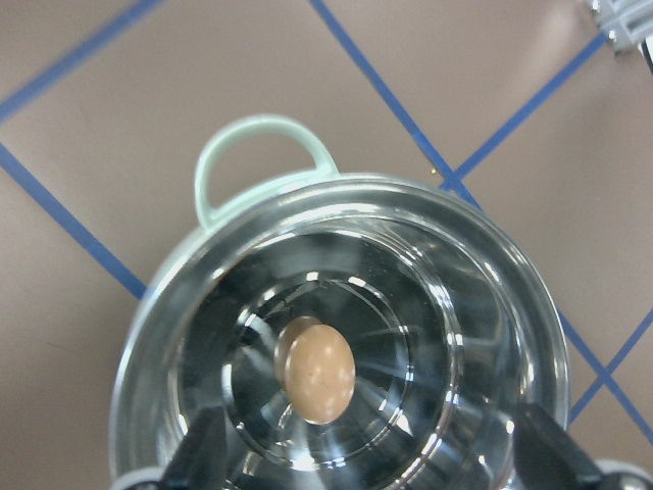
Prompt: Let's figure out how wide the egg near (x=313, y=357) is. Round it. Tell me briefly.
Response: To fit around the egg near (x=313, y=357), the fingers should spread 5cm.

